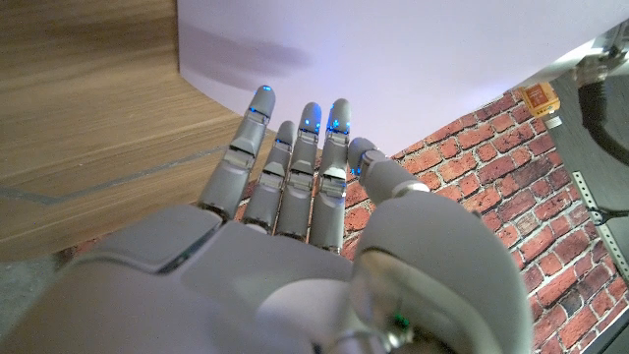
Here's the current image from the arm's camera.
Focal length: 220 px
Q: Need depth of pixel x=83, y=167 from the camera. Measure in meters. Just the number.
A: 0.278
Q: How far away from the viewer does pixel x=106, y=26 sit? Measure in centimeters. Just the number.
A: 15.4
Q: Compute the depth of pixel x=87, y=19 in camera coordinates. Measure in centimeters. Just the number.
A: 14.6
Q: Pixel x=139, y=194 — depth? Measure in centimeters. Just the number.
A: 41.1
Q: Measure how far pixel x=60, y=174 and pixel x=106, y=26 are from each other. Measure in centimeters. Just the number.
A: 22.6
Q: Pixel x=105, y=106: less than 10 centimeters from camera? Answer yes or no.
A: no
